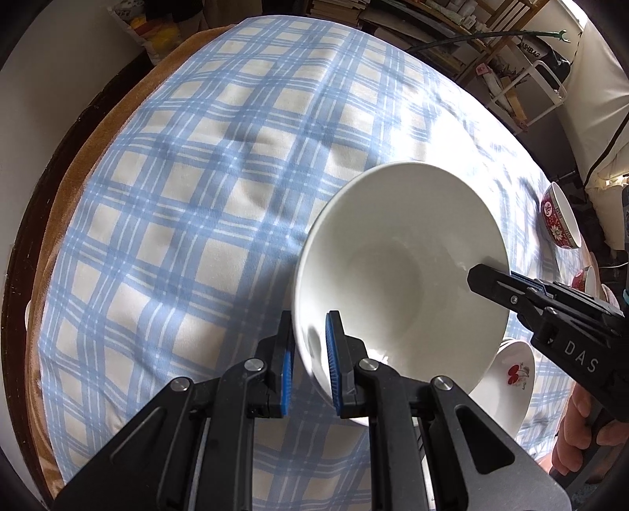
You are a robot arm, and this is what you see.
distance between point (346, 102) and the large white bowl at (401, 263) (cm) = 15.1
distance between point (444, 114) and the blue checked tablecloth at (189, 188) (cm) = 29.0
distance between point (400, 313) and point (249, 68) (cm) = 26.5
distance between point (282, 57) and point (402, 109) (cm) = 14.3
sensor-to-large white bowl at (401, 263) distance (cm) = 15.0
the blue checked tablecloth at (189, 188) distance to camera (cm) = 15.5
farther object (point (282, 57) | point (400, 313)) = point (282, 57)
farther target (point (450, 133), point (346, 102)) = point (450, 133)
